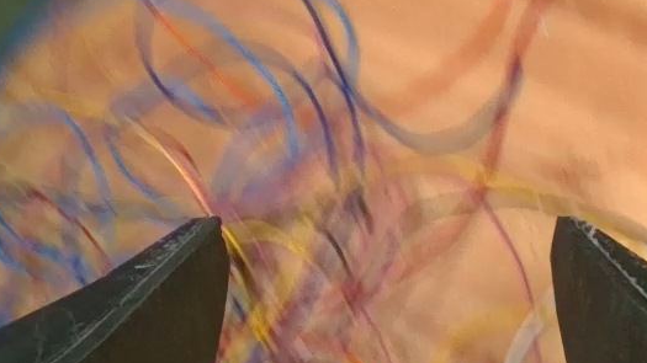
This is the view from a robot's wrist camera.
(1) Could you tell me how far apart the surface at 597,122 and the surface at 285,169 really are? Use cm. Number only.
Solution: 12.3
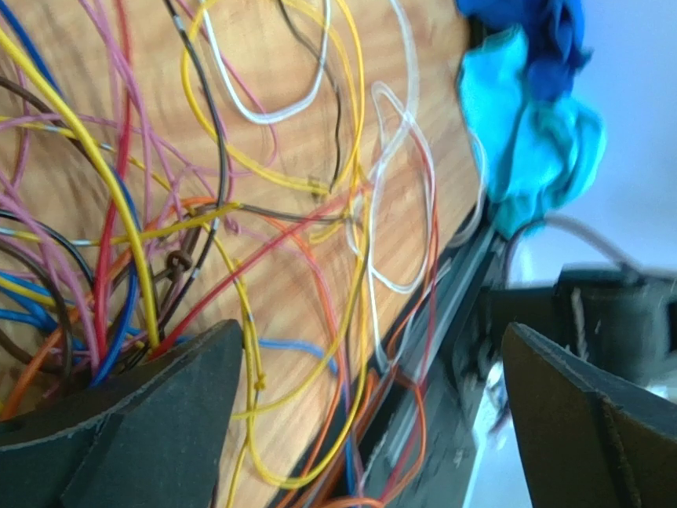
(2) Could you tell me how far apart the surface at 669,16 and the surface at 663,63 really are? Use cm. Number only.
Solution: 4.9
